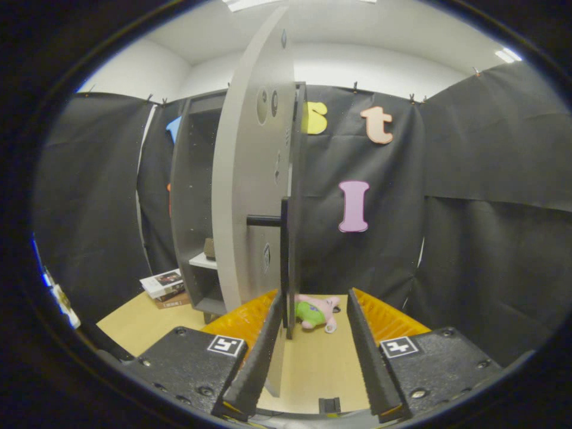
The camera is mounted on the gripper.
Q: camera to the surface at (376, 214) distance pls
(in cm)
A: 92.7 centimeters
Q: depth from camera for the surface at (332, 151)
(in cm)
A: 91.8 centimeters
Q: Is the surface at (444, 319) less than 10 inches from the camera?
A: No
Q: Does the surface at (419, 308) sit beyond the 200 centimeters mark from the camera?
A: No
